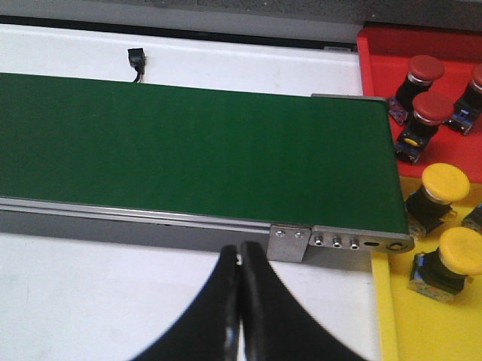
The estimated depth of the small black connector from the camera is 50.5 cm.
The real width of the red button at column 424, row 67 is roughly 3.6 cm.
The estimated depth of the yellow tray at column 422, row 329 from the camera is 31.4 cm.
